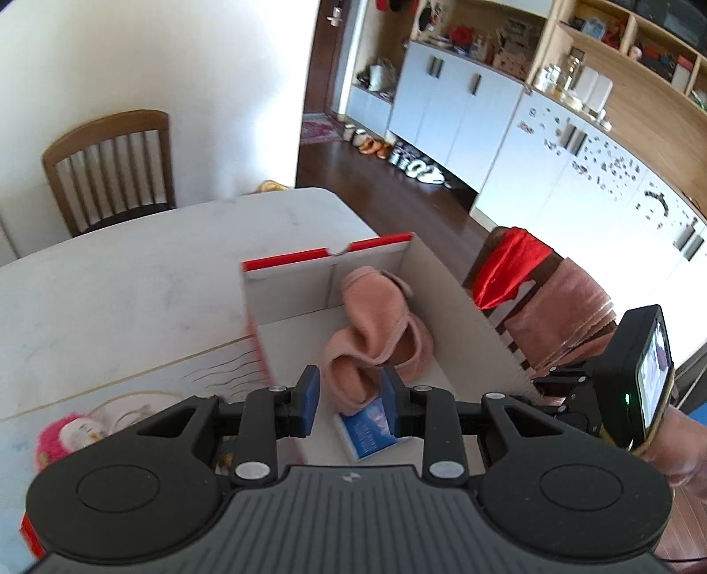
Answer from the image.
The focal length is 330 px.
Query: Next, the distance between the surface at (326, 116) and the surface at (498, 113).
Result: Roughly 174.6 cm.
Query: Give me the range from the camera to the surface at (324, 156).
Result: Close to 230.9 cm.
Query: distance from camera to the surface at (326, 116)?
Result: The camera is 280.8 cm from the surface at (326, 116).
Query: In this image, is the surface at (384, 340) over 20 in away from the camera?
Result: Nope.
